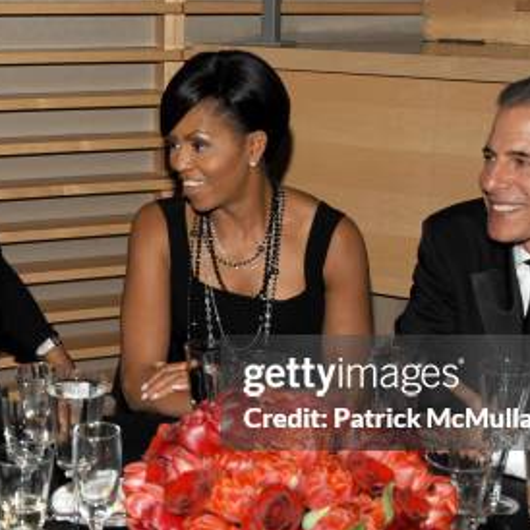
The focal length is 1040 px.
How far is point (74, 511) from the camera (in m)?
1.708
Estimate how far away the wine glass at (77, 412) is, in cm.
168.0
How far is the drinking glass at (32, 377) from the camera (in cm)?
189.2
